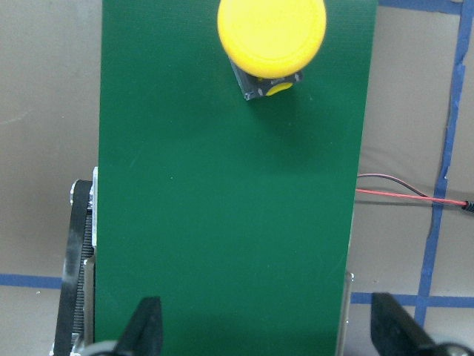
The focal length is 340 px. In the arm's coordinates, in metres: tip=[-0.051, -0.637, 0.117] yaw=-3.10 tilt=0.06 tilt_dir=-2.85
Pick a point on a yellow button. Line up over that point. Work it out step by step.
Yellow button: pixel (272, 30)
Spot straight below the gripper: (253, 267)
Gap right in the picture ~ 0.003 m
Gap up in the picture ~ 0.115 m
Picture right, in the arm's axes = (cos(yaw), sin(yaw)) = (cos(-3.10), sin(-3.10)) = (-0.999, -0.042)
Picture up, in the arm's axes = (-sin(yaw), cos(yaw)) = (0.042, -0.999)
Move = gap right * picture right + gap up * picture up = 0.003 * (-0.999, -0.042) + 0.115 * (0.042, -0.999) = (0.002, -0.115) m
Target = tip + move = (-0.051, -0.637) + (0.002, -0.115) = (-0.049, -0.752) m
Distance to move = sqrt(0.002**2 + (-0.115)**2) = 0.115 m
Lined up before the move (within 0.02 m)? 0.115 >= 0.02, so no
